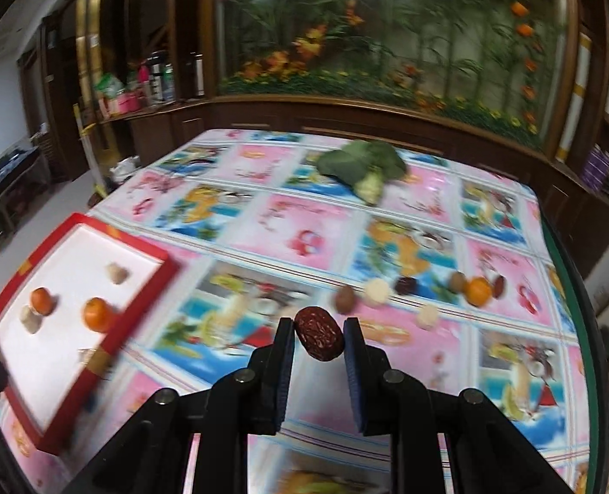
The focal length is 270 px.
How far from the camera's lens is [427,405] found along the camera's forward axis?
57 mm

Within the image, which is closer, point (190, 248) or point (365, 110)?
point (190, 248)

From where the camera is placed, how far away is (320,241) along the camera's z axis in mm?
303

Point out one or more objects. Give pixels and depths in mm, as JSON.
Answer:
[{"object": "bench", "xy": [406, 363], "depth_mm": 192}, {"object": "red date", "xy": [320, 338], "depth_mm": 109}]

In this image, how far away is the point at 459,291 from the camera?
238 millimetres

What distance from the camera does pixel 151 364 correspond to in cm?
18.7

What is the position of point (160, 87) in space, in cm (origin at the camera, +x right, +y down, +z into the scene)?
(-94.0, -104.3, 130.9)

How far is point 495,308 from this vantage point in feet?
0.741

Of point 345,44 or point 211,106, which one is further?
point 211,106

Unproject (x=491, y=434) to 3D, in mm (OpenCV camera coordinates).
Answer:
(49, 49, 43)

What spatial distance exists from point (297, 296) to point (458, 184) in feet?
1.117

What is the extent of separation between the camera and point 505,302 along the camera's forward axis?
9.06 inches

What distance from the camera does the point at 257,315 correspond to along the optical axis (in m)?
0.230

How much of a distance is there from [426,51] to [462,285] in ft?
3.742

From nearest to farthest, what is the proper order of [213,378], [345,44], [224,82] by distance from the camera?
[213,378], [345,44], [224,82]

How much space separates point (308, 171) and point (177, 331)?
0.327m

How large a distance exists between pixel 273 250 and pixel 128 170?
1786 millimetres

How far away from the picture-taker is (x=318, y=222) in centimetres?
33.2
